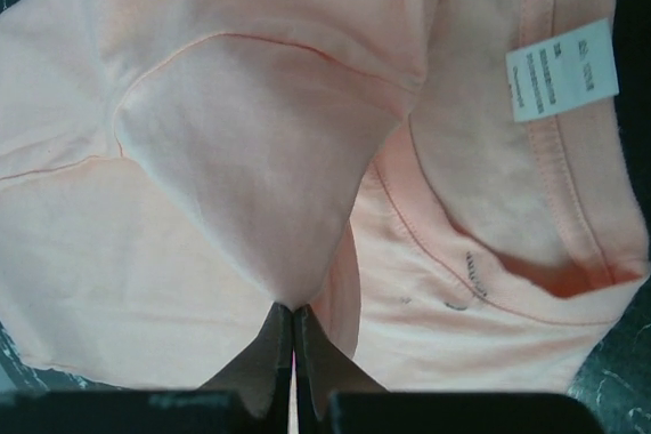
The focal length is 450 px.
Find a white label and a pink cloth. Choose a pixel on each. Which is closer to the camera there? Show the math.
White label: pixel (561, 73), depth ~ 15.2 cm
Pink cloth: pixel (155, 142), depth ~ 20.5 cm
Comparison: 15.2 < 20.5
Answer: white label
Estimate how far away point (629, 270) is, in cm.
17.4
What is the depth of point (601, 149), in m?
0.16
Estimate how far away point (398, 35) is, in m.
0.17
